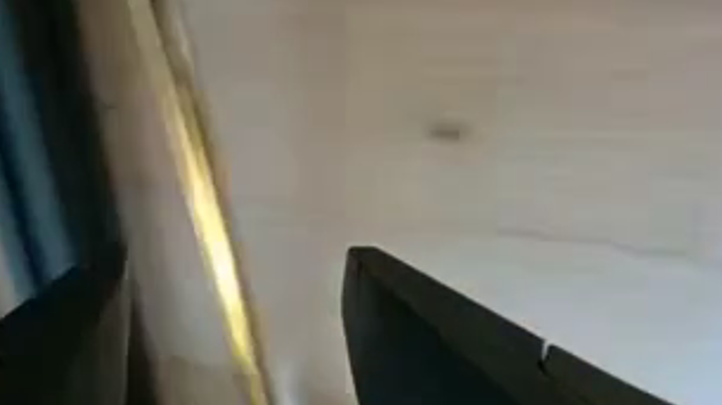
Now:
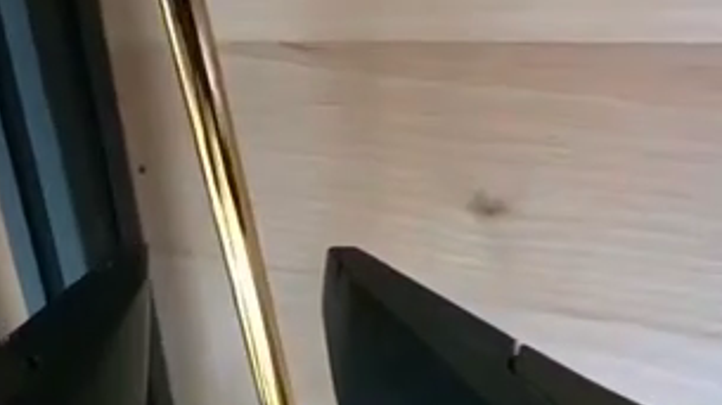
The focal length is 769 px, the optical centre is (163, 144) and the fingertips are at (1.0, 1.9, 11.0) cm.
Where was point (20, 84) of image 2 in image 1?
out of view
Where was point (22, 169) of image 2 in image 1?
out of view
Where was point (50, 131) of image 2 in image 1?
[22, 79]
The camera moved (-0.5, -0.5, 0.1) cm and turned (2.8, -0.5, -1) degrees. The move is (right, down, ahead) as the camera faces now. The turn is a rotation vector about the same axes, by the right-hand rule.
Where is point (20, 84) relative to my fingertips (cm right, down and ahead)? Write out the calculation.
In image 1: out of view, so can't triangulate
Estimated depth ≈ 14.1 cm
Right of the camera = (x − centre x) × depth ÷ focal length = (20 − 163) × 14.1 ÷ 769 = -2.6 cm
Down from the camera = (y − centre y) × depth ÷ focal length = (84 − 144) × 14.1 ÷ 769 = -1.1 cm
From the fingertips = (right, down, depth) − fingertips = (-2.6, -1.1, 14.1) − (1.0, 1.9, 11.0) = (-3.6, -3.0, 3.1) cm
Is that point where the fingertips would close? no
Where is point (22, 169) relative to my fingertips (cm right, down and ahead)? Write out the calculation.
In image 1: out of view, so can't triangulate
Estimated depth ≈ 15.3 cm
Right of the camera = (x − centre x) × depth ÷ focal length = (22 − 163) × 15.3 ÷ 769 = -2.8 cm
Down from the camera = (y − centre y) × depth ÷ focal length = (169 − 144) × 15.3 ÷ 769 = 0.5 cm
From the fingertips = (right, down, depth) − fingertips = (-2.8, 0.5, 15.3) − (1.0, 1.9, 11.0) = (-3.8, -1.4, 4.3) cm
Is that point where the fingertips would close? no
